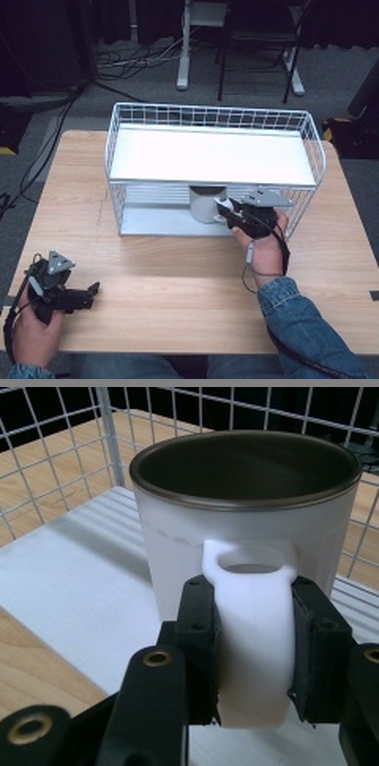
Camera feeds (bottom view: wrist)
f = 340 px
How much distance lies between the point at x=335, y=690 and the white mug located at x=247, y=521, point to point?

~0.045 metres

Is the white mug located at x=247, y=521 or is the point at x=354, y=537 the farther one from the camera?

the point at x=354, y=537

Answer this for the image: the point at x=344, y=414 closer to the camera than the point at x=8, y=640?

no

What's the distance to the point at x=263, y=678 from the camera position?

~0.076 metres

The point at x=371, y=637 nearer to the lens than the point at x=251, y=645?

no

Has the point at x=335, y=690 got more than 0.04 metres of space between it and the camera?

yes

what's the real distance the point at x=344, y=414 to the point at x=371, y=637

~1.834 metres

